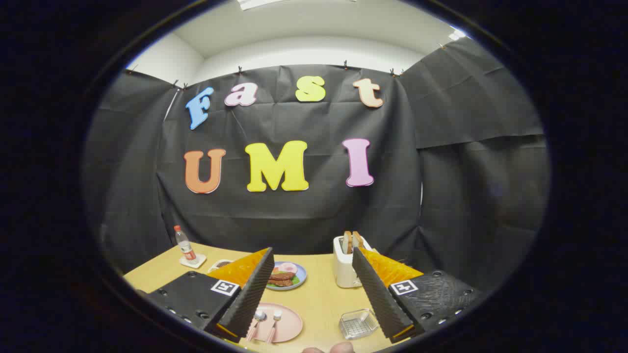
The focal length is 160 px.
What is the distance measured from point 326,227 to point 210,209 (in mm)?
683

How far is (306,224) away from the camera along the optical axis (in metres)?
0.812

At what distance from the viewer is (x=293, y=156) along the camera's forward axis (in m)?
0.850

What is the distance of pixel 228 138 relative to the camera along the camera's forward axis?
816 mm

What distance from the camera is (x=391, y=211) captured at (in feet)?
2.806

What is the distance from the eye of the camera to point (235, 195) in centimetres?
78.6

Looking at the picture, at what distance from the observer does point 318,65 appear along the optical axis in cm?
92.5

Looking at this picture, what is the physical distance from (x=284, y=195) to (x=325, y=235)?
1.091 feet

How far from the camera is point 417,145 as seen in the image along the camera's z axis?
87.0 cm

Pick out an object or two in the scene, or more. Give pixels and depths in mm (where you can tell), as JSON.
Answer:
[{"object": "low wire cutlery holder", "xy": [358, 323]}, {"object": "spoon", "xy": [256, 321]}, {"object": "small bottle", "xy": [184, 243]}, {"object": "pink plate", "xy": [289, 328]}, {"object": "small bowl", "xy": [219, 265]}, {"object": "white toaster", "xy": [346, 267], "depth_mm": 396}]

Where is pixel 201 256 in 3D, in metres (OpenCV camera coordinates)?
(-0.561, 0.425, 0.505)

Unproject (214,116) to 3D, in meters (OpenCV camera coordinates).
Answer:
(-0.705, -0.487, 0.810)

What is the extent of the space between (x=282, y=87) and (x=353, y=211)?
40.06 inches

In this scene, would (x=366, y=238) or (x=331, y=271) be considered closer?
(x=331, y=271)

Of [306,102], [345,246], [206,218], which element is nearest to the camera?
[345,246]

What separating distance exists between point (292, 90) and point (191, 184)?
949 millimetres

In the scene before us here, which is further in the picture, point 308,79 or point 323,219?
point 308,79

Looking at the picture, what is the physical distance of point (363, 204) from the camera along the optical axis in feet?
2.834
